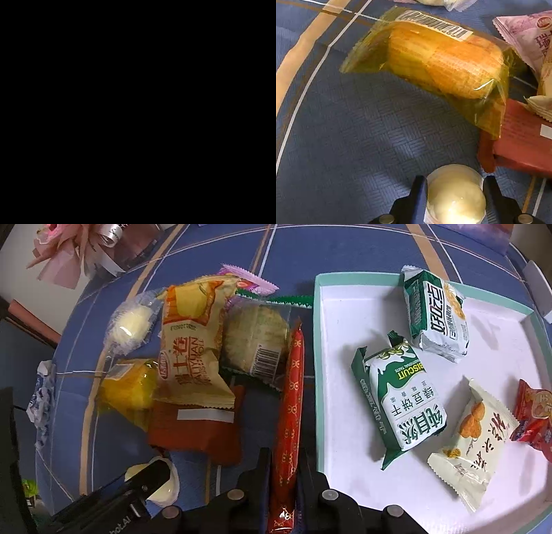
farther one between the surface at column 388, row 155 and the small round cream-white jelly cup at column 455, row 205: the surface at column 388, row 155
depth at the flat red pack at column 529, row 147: 10.7 cm
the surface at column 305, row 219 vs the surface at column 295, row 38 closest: the surface at column 305, row 219
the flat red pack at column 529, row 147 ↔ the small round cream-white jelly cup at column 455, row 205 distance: 5.7 cm
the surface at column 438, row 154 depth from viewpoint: 13.2 cm
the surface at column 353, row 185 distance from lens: 12.9 cm
